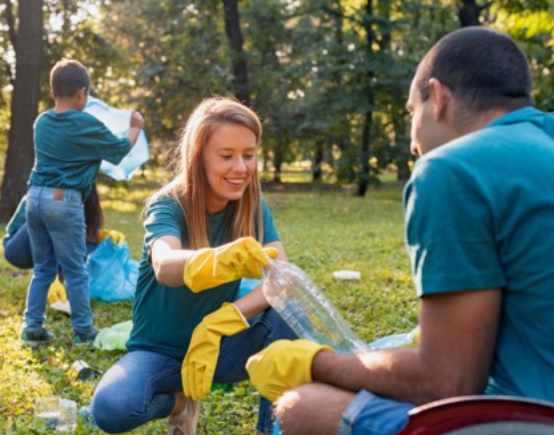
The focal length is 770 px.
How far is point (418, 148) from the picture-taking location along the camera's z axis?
196 centimetres

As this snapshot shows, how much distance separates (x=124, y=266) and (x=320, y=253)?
2781 mm

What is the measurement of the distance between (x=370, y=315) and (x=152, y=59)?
17054 mm

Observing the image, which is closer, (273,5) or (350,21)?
(350,21)

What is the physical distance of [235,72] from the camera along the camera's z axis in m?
18.7

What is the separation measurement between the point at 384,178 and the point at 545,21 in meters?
18.8

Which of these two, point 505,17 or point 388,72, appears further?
point 388,72

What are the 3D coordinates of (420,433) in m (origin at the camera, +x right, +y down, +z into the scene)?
(0.28, 0.43, 1.51)

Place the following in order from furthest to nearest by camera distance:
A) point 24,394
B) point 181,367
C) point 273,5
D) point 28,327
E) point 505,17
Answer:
1. point 273,5
2. point 505,17
3. point 28,327
4. point 24,394
5. point 181,367

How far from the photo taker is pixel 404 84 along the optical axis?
16682 mm

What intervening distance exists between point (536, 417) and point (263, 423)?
1.75m

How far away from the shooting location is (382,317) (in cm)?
530

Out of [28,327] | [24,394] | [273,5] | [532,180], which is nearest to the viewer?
[532,180]

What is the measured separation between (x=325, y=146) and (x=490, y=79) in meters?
25.0

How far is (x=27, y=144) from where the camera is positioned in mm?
12855

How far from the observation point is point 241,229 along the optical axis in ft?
10.0

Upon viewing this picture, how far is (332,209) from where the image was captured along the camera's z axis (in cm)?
1586

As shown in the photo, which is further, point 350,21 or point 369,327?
point 350,21

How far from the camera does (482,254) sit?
5.13 feet

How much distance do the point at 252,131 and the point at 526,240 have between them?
152 cm

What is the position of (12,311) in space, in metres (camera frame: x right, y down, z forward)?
(-2.10, 0.75, 6.00)

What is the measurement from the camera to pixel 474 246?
1.56 m

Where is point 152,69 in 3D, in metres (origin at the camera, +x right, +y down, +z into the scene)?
(-3.35, -3.96, 20.64)
